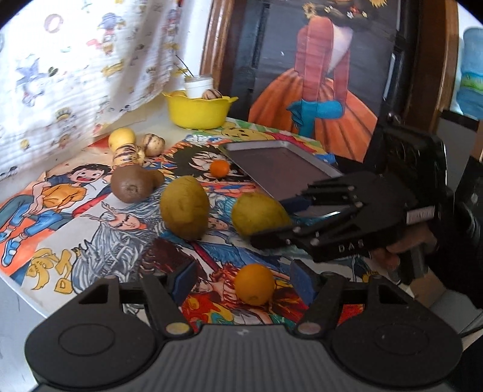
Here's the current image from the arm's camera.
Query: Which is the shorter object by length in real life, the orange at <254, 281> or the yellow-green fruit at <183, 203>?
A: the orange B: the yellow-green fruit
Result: A
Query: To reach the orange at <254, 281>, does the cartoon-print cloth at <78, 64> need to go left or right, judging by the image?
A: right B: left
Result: A
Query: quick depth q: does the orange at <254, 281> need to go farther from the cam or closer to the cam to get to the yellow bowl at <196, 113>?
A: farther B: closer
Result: A
